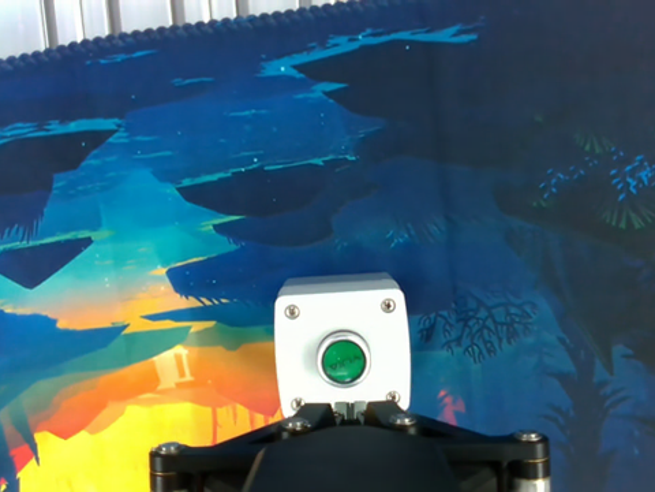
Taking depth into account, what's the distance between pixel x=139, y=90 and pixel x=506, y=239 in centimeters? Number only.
25.4
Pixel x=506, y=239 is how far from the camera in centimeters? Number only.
40.2
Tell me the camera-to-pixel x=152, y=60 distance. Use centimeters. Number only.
39.4
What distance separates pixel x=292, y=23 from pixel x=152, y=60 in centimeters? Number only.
9.1
